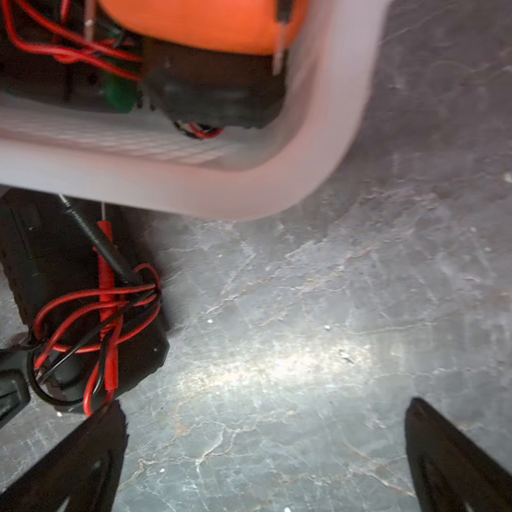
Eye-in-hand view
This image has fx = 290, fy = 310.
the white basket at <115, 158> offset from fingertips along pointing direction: 35mm
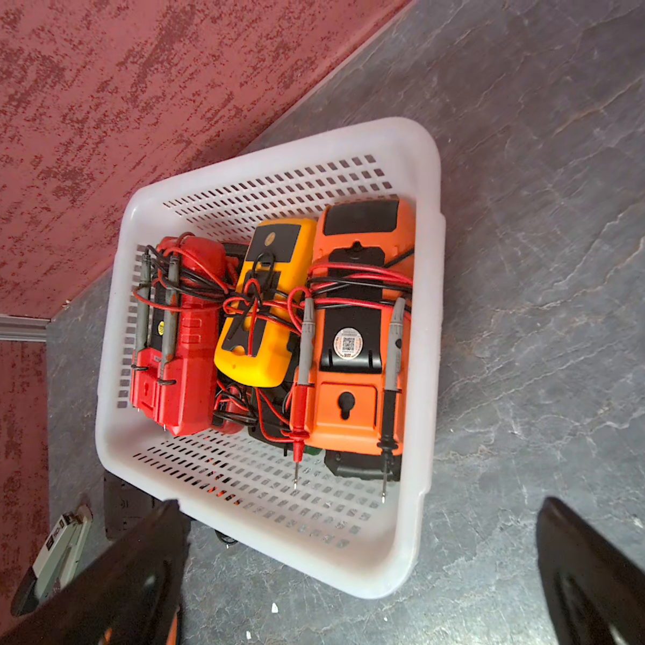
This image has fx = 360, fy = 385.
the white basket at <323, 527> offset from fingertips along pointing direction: 96mm
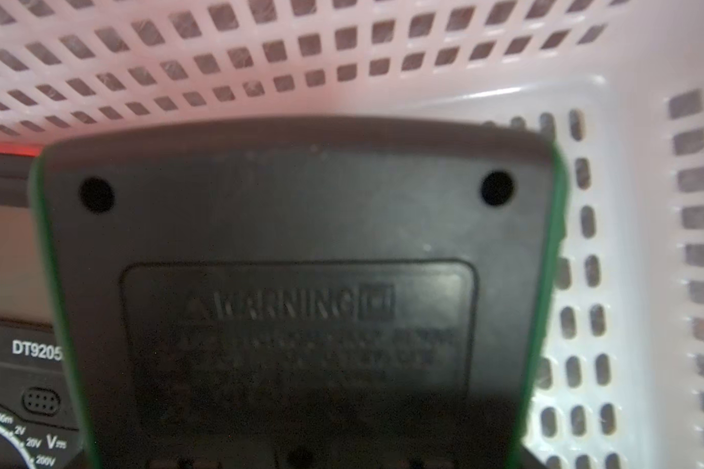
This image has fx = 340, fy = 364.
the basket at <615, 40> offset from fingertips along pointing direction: 51mm
